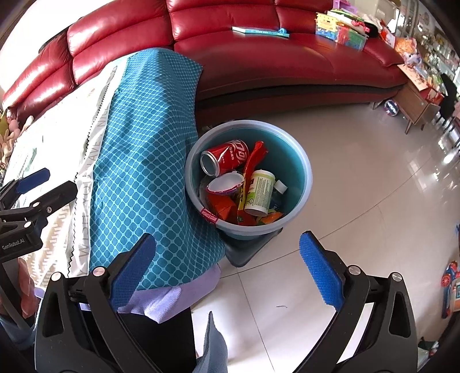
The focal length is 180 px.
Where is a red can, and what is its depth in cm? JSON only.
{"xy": [219, 159], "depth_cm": 32.8}
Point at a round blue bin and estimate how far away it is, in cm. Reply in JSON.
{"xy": [286, 159], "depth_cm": 36.6}
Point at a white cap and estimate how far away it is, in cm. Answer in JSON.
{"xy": [280, 187], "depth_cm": 39.4}
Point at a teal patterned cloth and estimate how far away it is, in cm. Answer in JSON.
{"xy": [151, 135], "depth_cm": 26.0}
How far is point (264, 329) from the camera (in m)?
0.499
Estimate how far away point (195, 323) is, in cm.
52.4
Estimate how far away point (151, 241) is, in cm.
10.3
